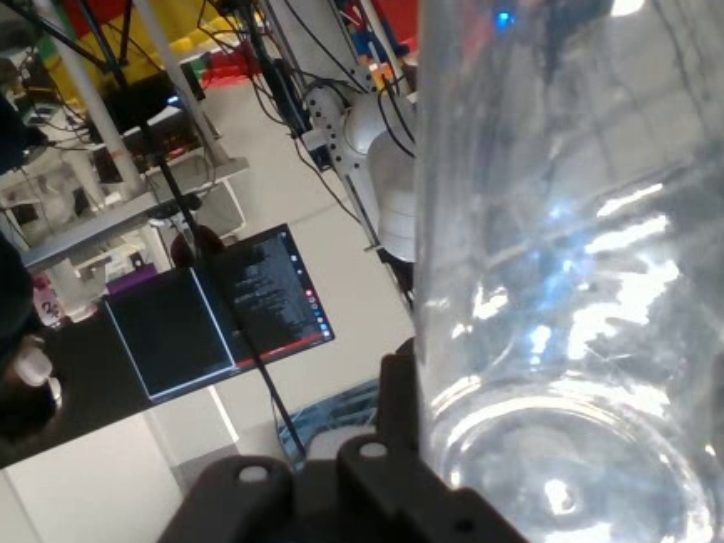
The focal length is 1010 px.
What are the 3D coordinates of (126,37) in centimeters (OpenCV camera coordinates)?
(-50.8, -50.6, 217.5)

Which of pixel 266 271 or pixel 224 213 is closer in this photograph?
pixel 266 271

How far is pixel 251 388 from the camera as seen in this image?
19.890 feet

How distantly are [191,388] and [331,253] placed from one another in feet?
8.34

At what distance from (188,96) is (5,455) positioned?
1.14 metres

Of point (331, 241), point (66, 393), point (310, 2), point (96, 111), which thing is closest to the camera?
point (310, 2)

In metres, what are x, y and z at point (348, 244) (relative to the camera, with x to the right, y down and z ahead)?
(-0.069, -0.138, 5.212)

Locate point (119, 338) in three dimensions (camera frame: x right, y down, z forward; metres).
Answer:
(-0.645, 0.177, 2.726)

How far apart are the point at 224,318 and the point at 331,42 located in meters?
1.02

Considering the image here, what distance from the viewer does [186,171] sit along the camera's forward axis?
270.4 cm

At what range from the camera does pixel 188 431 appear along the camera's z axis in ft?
20.47

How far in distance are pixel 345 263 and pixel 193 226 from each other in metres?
2.88

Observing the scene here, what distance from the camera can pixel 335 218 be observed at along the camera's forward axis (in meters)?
5.16

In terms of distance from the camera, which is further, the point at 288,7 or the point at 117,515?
the point at 117,515

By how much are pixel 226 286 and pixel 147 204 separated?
15.73 inches

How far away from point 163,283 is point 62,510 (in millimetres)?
2608

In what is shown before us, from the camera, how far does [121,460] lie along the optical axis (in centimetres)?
557.5

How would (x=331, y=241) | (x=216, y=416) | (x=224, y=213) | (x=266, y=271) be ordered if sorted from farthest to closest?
(x=216, y=416), (x=331, y=241), (x=224, y=213), (x=266, y=271)

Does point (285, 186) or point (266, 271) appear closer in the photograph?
point (266, 271)

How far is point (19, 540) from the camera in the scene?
4399 millimetres

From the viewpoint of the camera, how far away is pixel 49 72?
9.750 ft

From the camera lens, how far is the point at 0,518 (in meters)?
4.30

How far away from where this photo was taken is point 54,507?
4.77 meters
